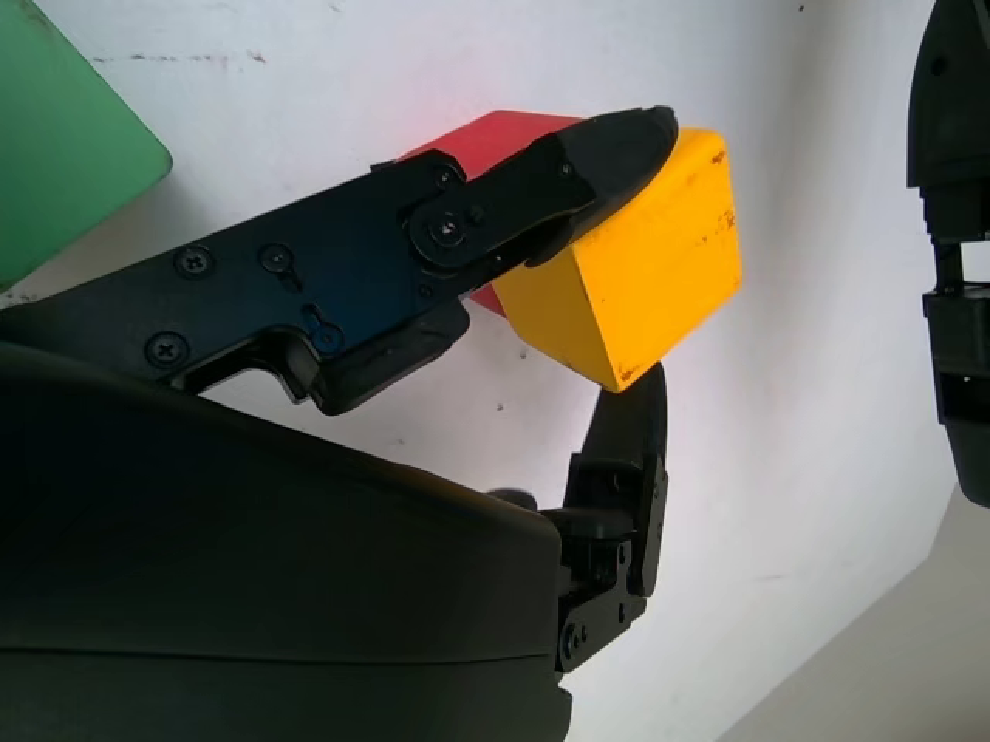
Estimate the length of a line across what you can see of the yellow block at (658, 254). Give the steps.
Physical size ≈ 6.3 cm
Opposite edges: (541, 350), (734, 192)
Size in pixels = √((734 - 541)² + (350 - 192)²) = 249 px
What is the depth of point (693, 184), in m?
0.138
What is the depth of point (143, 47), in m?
0.149
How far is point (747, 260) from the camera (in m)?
0.337
